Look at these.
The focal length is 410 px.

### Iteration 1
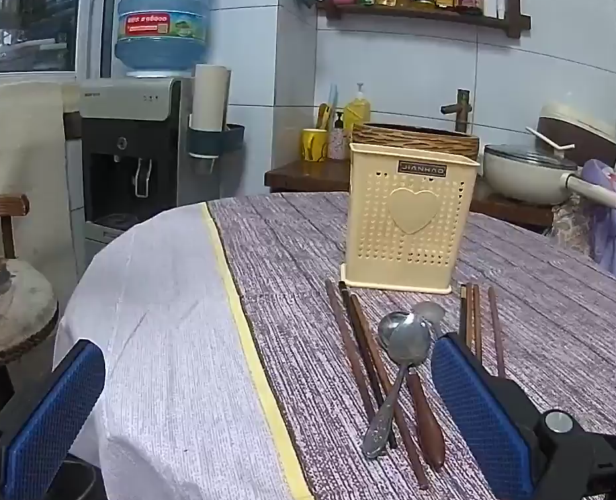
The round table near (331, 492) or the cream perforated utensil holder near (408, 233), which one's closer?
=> the round table
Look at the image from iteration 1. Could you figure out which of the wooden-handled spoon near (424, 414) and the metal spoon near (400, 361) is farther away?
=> the metal spoon
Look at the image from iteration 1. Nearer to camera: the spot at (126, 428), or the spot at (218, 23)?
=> the spot at (126, 428)

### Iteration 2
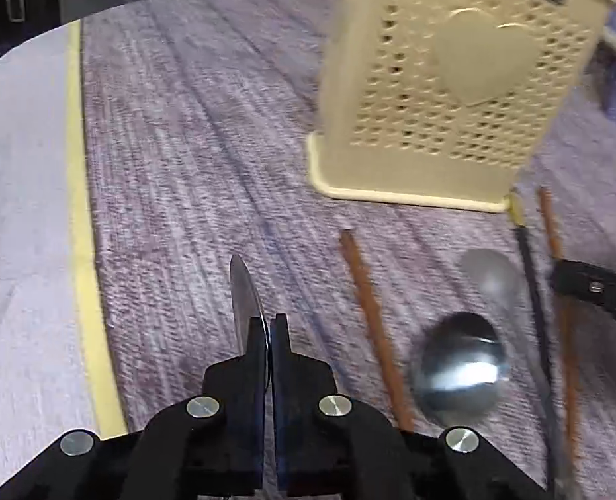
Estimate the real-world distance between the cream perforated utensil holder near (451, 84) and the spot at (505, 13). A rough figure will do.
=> 44 mm

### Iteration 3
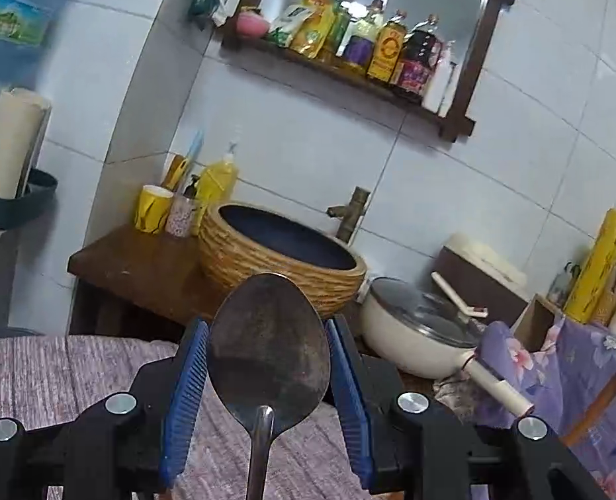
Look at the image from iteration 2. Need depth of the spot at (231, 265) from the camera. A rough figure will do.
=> 180 mm

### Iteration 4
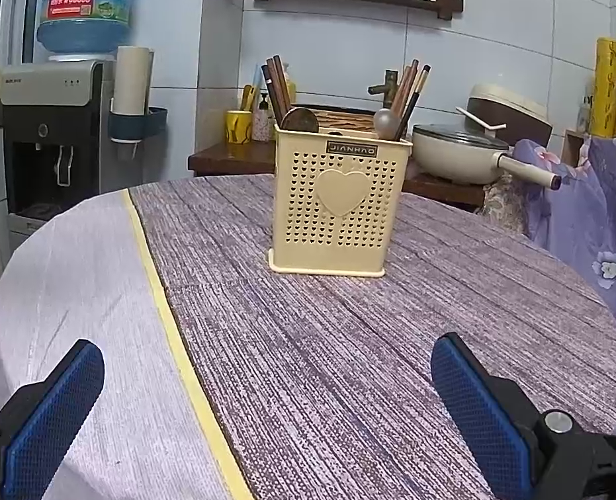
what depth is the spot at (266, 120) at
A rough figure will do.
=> 1276 mm
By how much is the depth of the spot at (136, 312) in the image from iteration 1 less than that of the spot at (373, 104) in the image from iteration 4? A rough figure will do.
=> 998 mm
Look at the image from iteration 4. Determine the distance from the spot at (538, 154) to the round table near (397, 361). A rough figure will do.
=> 874 mm
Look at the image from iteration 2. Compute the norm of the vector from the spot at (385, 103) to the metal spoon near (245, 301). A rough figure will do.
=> 111 mm
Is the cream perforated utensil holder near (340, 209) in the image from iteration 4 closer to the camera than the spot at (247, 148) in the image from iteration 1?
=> yes
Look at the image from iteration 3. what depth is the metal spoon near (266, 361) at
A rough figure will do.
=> 120 mm
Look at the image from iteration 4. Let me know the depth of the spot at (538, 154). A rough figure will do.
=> 923 mm
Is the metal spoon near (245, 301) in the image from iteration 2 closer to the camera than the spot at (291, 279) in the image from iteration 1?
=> yes
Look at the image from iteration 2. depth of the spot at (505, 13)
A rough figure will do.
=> 141 mm
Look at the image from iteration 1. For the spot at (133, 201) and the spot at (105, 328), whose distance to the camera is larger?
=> the spot at (133, 201)
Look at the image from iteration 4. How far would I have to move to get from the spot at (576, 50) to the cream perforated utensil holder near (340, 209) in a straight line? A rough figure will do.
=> 1459 mm
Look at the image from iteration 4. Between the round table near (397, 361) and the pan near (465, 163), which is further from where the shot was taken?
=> the pan
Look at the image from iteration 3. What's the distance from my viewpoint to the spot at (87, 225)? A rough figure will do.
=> 736 mm
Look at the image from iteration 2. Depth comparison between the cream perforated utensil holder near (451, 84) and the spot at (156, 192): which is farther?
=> the spot at (156, 192)
